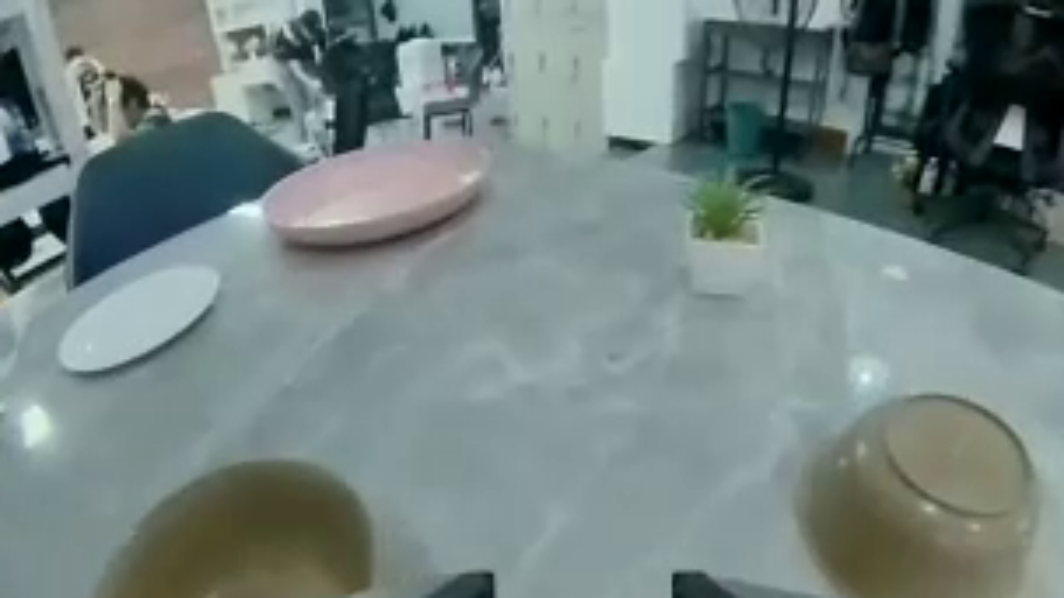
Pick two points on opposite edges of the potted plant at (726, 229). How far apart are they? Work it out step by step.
Physical span ≈ 8.3 cm
Opposite edges: (726, 176), (726, 295)
Span in the image = 295 − 176 = 119 px
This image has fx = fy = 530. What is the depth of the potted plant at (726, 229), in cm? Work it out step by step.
Distance from the camera = focal length × physical span ÷ span in the image = 530 × 8.3 ÷ 119 = 37.0 cm
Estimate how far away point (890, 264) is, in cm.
40.5
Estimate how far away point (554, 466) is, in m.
0.258
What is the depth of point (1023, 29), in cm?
136.8
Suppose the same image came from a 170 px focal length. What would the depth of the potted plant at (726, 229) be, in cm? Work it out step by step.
Distance from the camera = focal length × physical span ÷ span in the image = 170 × 8.3 ÷ 119 = 11.9 cm
